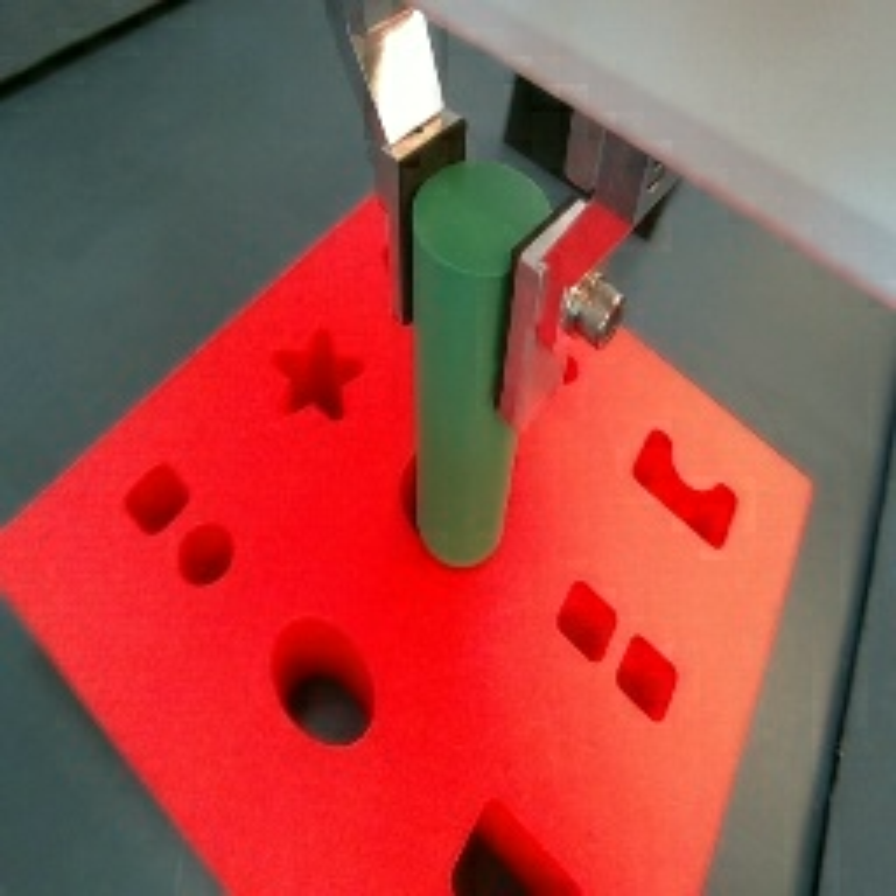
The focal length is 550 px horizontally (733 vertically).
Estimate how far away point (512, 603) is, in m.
0.19
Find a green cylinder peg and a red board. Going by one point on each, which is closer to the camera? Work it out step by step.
Green cylinder peg: at (470, 218), depth ~ 12.4 cm
Red board: at (579, 701), depth ~ 18.0 cm
Comparison: 12.4 < 18.0
Answer: green cylinder peg
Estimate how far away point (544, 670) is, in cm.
18.3
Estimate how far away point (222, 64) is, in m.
0.39
